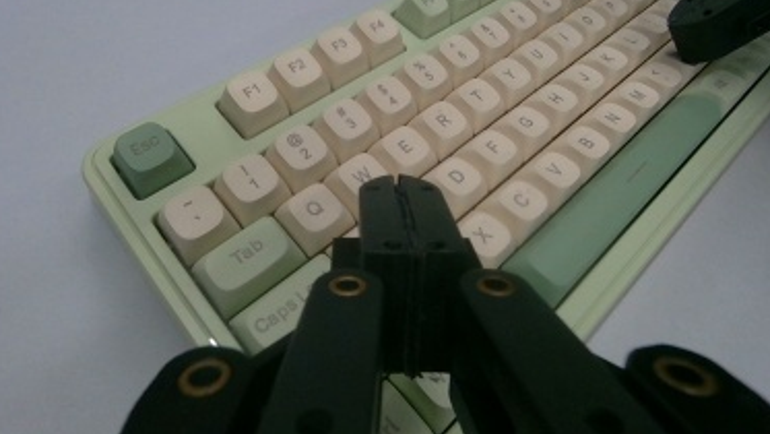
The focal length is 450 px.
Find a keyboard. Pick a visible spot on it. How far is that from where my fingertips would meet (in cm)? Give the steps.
Where the fingertips would meet: pixel (389, 214), depth ≈ 11.2 cm
Keyboard: pixel (504, 87), depth ≈ 17.0 cm
Ahead = object depth - fingertip depth = 17.0 - 11.2 = 5.8 cm
Right of the fingertips ≈ 5.0 cm
Down from the fingertips ≈ -4.5 cm
Straight-line distance = √(ahead² + right² + down²) = √(5.8² + 5.0² + (-4.5)²) = 8.9 cm
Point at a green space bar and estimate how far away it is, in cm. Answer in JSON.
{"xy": [560, 253], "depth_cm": 13.3}
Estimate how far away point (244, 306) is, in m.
0.120
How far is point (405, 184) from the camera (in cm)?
9.8
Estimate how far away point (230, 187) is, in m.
0.130
